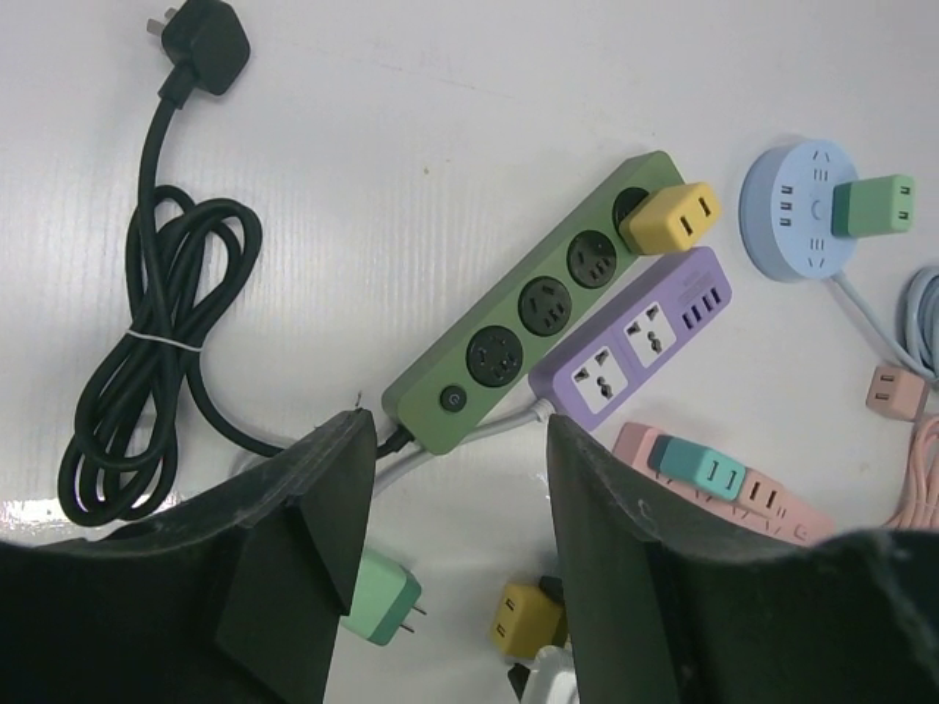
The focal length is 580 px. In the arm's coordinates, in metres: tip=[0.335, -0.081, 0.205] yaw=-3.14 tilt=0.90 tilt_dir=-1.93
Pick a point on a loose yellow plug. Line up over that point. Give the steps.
Loose yellow plug: at (527, 635)
Spot straight below the gripper: (330, 363)
Gap right in the picture ≈ 0.119 m
Gap up in the picture ≈ -0.176 m
Picture right, in the arm's axes = (cos(yaw), sin(yaw)) = (cos(-3.14), sin(-3.14)) = (-1.000, -0.002)
Picture up, in the arm's axes = (-sin(yaw), cos(yaw)) = (0.002, -1.000)
Move = gap right × picture right + gap up × picture up = 0.119 × (-1.000, -0.002) + (-0.176) × (0.002, -1.000) = (-0.119, 0.176) m
Goal = tip + move = (0.335, -0.081) + (-0.119, 0.176) = (0.216, 0.095) m
Length of the move = √((-0.119)² + 0.176²) = 0.212 m
Already lined up (within 0.02 m)? 0.212 ≥ 0.02, so no
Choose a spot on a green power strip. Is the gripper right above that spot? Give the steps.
Green power strip: at (536, 314)
Spot straight below the gripper: (330, 363)
Gap right in the picture ≈ 0.116 m
Gap up in the picture ≈ 0.029 m
Picture right, in the arm's axes = (cos(yaw), sin(yaw)) = (cos(-3.14), sin(-3.14)) = (-1.000, -0.002)
Picture up, in the arm's axes = (-sin(yaw), cos(yaw)) = (0.002, -1.000)
Move = gap right × picture right + gap up × picture up = 0.116 × (-1.000, -0.002) + 0.029 × (0.002, -1.000) = (-0.116, -0.029) m
Goal = tip + move = (0.335, -0.081) + (-0.116, -0.029) = (0.219, -0.110) m
Length of the move = √((-0.116)² + (-0.029)²) = 0.120 m
Lined up (within 0.02 m)? 0.120 ≥ 0.02, so no
